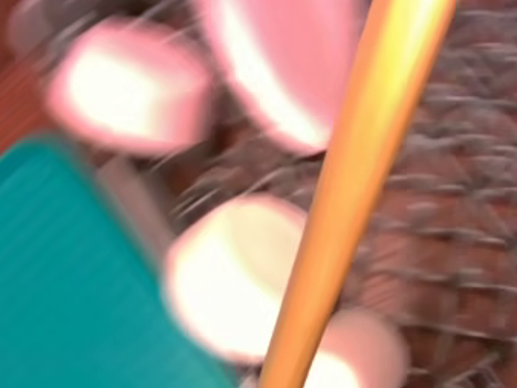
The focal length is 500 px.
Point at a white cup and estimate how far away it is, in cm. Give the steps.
Location: (231, 255)
Endpoints: (203, 346), (249, 195)
Span in the image = √((249 - 203)² + (346 - 195)²) = 158 px
True span ≈ 10.9 cm
Distance = focal length · true span / span in the image = 500 · 10.9 / 158 = 34.5 cm
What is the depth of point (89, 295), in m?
0.470
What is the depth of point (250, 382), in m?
0.334
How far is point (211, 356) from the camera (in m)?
0.437
